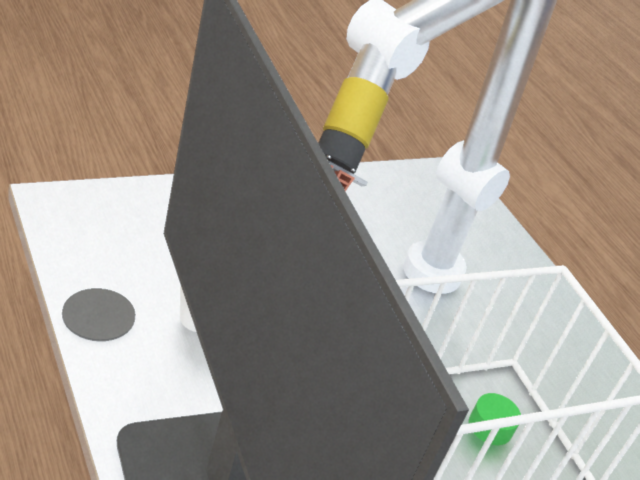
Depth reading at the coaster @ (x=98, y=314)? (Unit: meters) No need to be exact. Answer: 1.2 m
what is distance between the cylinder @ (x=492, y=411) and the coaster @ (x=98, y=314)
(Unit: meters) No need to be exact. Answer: 0.5 m
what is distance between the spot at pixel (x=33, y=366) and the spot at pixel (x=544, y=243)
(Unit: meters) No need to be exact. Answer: 1.7 m
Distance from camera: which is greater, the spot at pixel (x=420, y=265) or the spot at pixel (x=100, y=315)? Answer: The spot at pixel (x=420, y=265)
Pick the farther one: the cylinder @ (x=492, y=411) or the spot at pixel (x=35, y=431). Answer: The spot at pixel (x=35, y=431)
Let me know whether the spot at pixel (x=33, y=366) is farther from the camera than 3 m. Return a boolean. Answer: False
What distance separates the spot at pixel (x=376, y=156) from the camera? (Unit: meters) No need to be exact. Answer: 3.3 m
